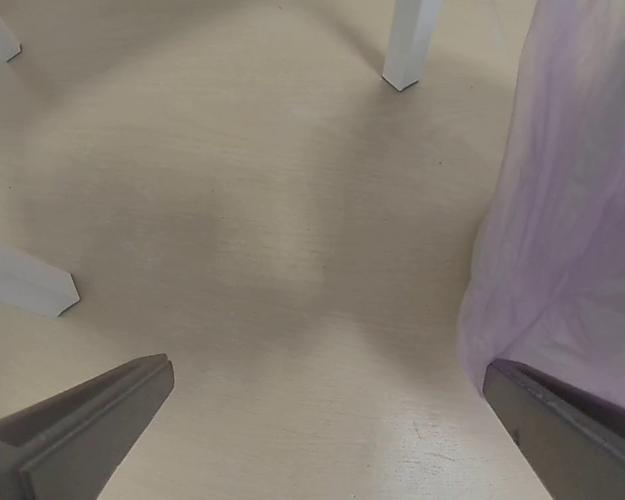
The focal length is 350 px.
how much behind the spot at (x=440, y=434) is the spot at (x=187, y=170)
The distance from the camera to the spot at (x=187, y=170) exceeds that to the spot at (x=440, y=434) by 2.3 inches.
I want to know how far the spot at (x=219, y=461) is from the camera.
Seen from the camera, the spot at (x=219, y=461) lies at a depth of 7.9 inches.
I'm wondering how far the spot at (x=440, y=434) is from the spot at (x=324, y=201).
Measured point to point, the spot at (x=324, y=201) and the spot at (x=440, y=434) are 6.9 inches apart.
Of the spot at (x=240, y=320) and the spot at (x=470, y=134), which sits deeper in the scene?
Of the spot at (x=240, y=320) and the spot at (x=470, y=134), the one with the larger depth is the spot at (x=470, y=134).
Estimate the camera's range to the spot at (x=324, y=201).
In camera coordinates, the spot at (x=324, y=201) has a depth of 9.8 inches.
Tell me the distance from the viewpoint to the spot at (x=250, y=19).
In camera coordinates, the spot at (x=250, y=19) has a depth of 12.4 inches.
